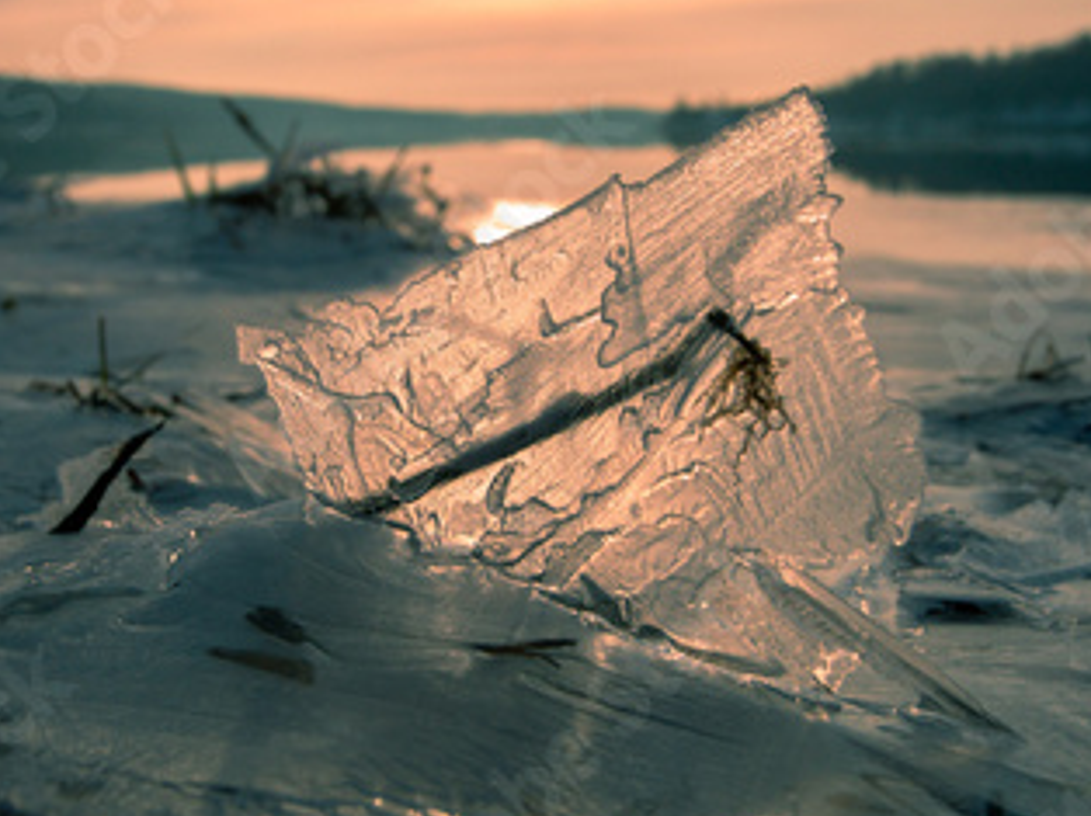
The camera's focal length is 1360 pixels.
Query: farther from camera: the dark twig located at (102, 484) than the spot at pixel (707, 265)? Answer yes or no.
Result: Yes
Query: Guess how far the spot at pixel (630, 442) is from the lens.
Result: Around 47.5 cm
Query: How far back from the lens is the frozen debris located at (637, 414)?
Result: Around 47.2 cm
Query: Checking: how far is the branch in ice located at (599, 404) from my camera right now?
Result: Around 47.3 cm
